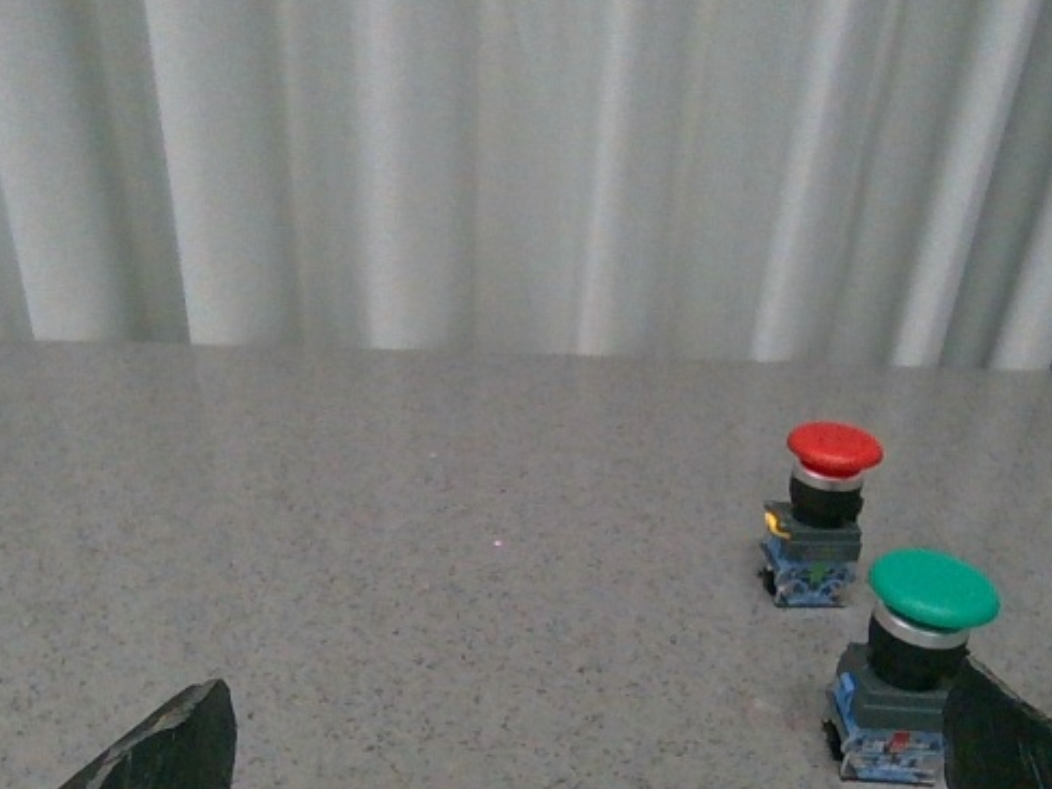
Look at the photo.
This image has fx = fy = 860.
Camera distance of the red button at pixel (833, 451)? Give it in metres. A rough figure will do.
about 0.35 metres
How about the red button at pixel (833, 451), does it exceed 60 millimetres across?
no
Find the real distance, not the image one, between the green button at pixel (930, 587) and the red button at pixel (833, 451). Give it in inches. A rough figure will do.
about 4 inches
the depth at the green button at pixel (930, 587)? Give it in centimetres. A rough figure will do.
about 26 centimetres
